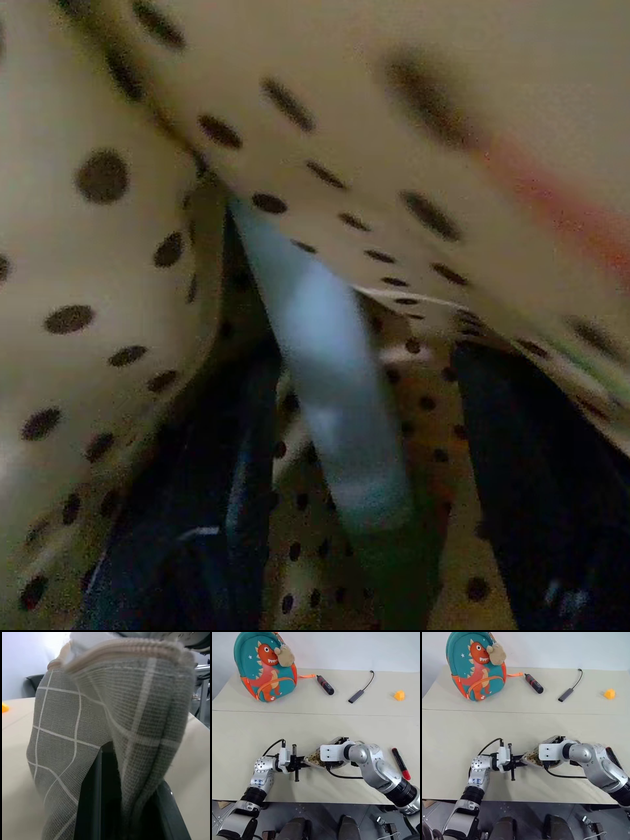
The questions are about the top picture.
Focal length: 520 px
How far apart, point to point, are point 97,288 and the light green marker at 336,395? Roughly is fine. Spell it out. two inches
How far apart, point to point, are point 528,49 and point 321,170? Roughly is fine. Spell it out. one inch
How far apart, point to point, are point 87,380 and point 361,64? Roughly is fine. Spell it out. two inches
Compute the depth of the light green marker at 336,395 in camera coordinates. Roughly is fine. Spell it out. four inches
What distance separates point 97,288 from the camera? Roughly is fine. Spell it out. two inches
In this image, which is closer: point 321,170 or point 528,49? point 528,49
